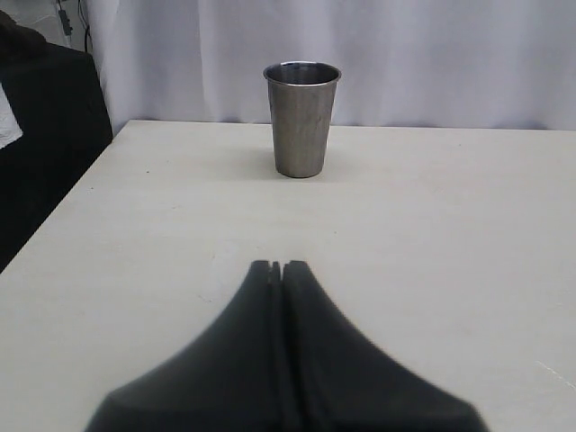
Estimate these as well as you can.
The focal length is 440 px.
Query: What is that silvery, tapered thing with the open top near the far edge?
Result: A steel cup.
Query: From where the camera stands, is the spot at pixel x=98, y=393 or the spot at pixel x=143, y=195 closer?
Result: spot at pixel x=98, y=393
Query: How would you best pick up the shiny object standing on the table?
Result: Grip its sides gently, keeping it upright.
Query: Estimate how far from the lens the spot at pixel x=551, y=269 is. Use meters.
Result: 0.413
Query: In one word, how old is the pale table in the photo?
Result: Unknown
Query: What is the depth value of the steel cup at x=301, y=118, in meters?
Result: 0.498
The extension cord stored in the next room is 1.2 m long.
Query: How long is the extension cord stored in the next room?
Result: The extension cord is 1.2 m long.
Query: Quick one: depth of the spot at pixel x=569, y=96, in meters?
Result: 0.661
